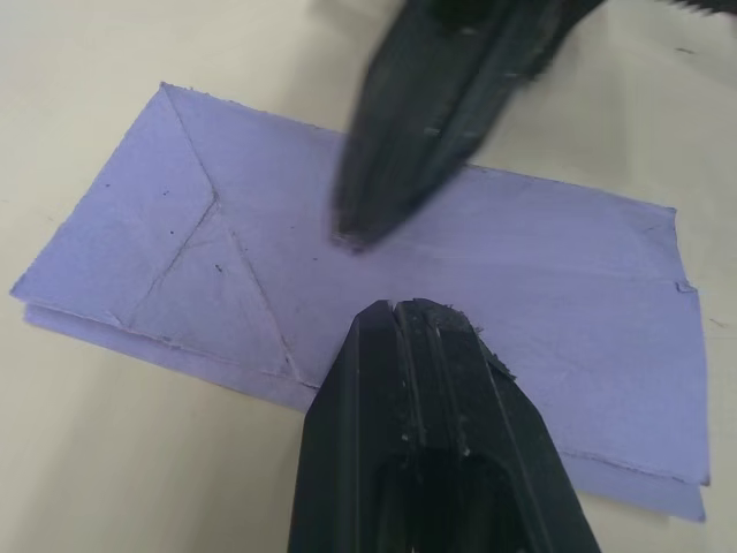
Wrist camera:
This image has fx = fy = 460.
[request] Let me know the depth of the creased paper located at (174, 247). (in millimetres) Just the number.
[reply] 100
[request] Which is nearer in depth, the spot at (682, 286) or the spot at (183, 446)?
[reply] spot at (183, 446)
[request] Of the spot at (627, 510) and the spot at (111, 156), which one is farther from the camera?
[reply] spot at (111, 156)
